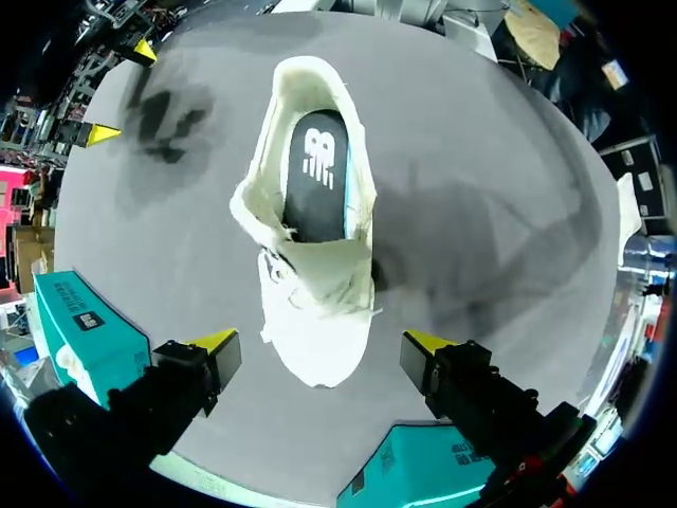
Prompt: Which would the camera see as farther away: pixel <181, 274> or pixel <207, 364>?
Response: pixel <181, 274>

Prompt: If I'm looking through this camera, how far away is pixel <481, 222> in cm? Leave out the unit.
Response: 22.1

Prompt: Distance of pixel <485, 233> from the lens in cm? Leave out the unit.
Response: 22.1

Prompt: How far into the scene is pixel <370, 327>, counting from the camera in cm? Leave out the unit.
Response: 23.5

